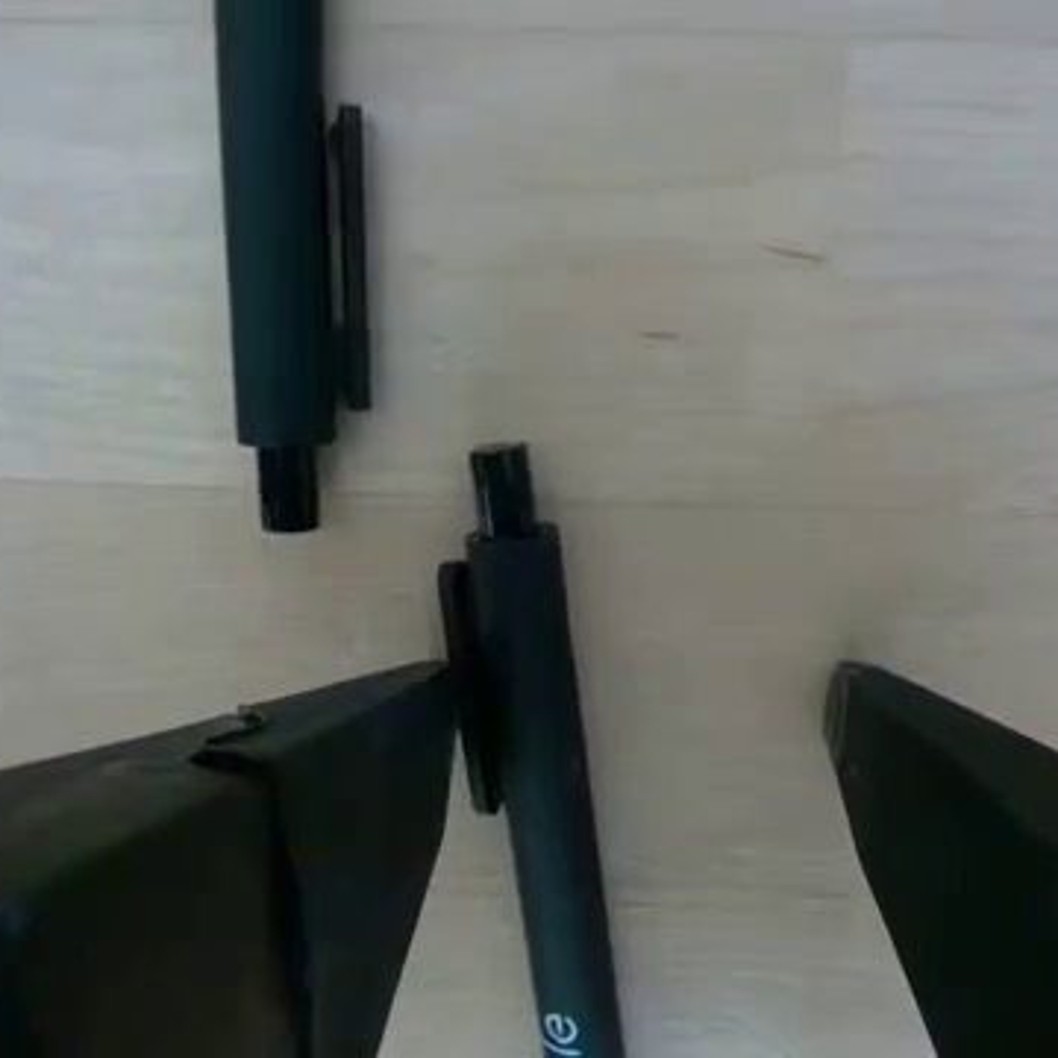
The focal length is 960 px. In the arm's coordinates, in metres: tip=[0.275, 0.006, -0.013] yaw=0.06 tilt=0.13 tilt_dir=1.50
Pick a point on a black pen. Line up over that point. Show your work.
Black pen: pixel (542, 794)
Going straight down, the gripper lands at: (615, 699)
Gap right in the picture ≈ -0.009 m
Gap up in the picture ≈ -0.010 m
Picture right, in the arm's axes = (cos(yaw), sin(yaw)) = (cos(0.06), sin(0.06)) = (0.998, 0.060)
Picture up, in the arm's axes = (-sin(yaw), cos(yaw)) = (-0.060, 0.998)
Move = gap right × picture right + gap up × picture up = -0.009 × (0.998, 0.060) + (-0.010) × (-0.060, 0.998) = (-0.008, -0.011) m
Target = tip + move = (0.275, 0.006) + (-0.008, -0.011) = (0.267, -0.005) m
Length of the move = √((-0.008)² + (-0.011)²) = 0.014 m
Lined up before moving (within 0.02 m)? 0.014 < 0.02, so yes
